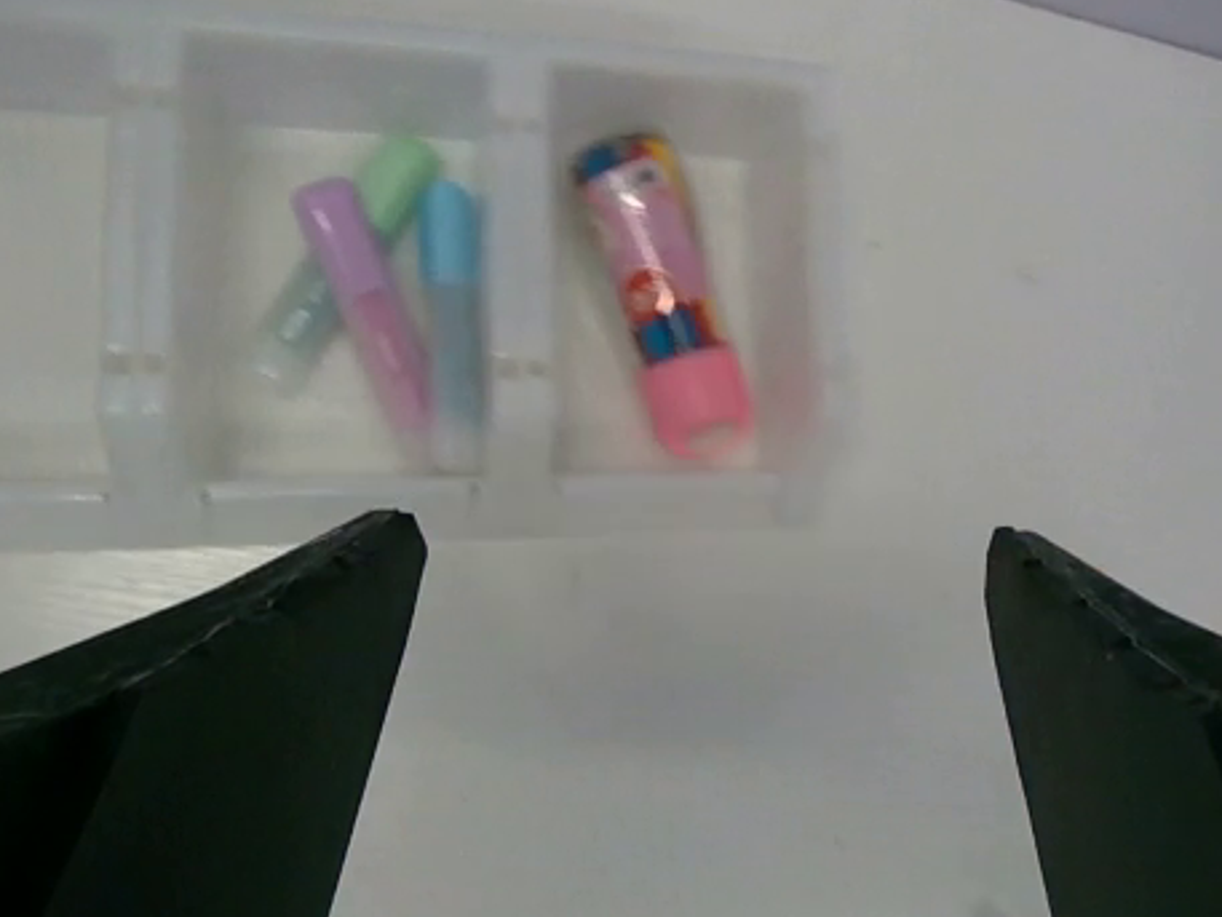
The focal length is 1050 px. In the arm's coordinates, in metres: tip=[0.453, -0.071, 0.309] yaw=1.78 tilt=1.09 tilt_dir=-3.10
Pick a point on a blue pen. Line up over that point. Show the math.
Blue pen: at (450, 217)
Going straight down, the gripper lands at: (506, 593)
Gap right in the picture: about -0.031 m
Gap up in the picture: about 0.146 m
Picture right, in the arm's axes = (cos(yaw), sin(yaw)) = (cos(1.78), sin(1.78)) = (-0.208, 0.978)
Picture up, in the arm's axes = (-sin(yaw), cos(yaw)) = (-0.978, -0.208)
Move = gap right * picture right + gap up * picture up = -0.031 * (-0.208, 0.978) + 0.146 * (-0.978, -0.208) = (-0.136, -0.061) m
Target = tip + move = (0.453, -0.071) + (-0.136, -0.061) = (0.317, -0.132) m
Length of the move = sqrt((-0.136)^2 + (-0.061)^2) = 0.149 m
Already lined up (within 0.02 m)? 0.149 >= 0.02, so no
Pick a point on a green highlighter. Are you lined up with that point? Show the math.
Green highlighter: at (300, 322)
Going straight down, the gripper lands at: (506, 593)
Gap right in the picture: about -0.085 m
Gap up in the picture: about 0.103 m
Picture right, in the arm's axes = (cos(yaw), sin(yaw)) = (cos(1.78), sin(1.78)) = (-0.208, 0.978)
Picture up, in the arm's axes = (-sin(yaw), cos(yaw)) = (-0.978, -0.208)
Move = gap right * picture right + gap up * picture up = -0.085 * (-0.208, 0.978) + 0.103 * (-0.978, -0.208) = (-0.083, -0.105) m
Target = tip + move = (0.453, -0.071) + (-0.083, -0.105) = (0.370, -0.176) m
Length of the move = sqrt((-0.083)^2 + (-0.105)^2) = 0.134 m
Lined up (within 0.02 m)? 0.134 >= 0.02, so no
